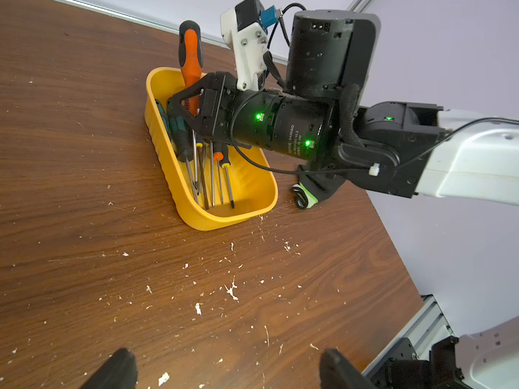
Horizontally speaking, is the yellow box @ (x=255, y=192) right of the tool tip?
Yes
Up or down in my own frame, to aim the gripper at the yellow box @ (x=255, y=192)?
Down
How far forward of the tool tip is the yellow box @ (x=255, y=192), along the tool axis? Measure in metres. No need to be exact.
0.34 m
